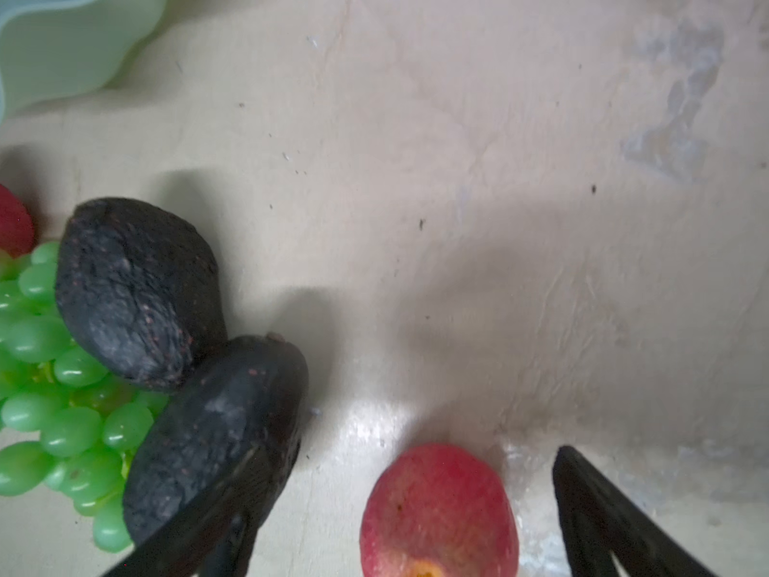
### Which way in the image, up or down, should the robot move the red apple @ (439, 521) to put it at the dark bumpy avocado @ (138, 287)?
up

### Would a person carrying the red apple over to the mint-green fruit bowl @ (36, 51) have to move it toward the right or the left side of the photo?
left

### To open up space between the gripper and the dark bumpy avocado, which way should the gripper move sideways?
right

### To head to the dark bumpy avocado, should the mint-green fruit bowl @ (36, 51) move down or up in the image?
down

### Would the gripper's fingertips stop short of the dark bumpy avocado on a forward move of 0.08 m? True or false?
false

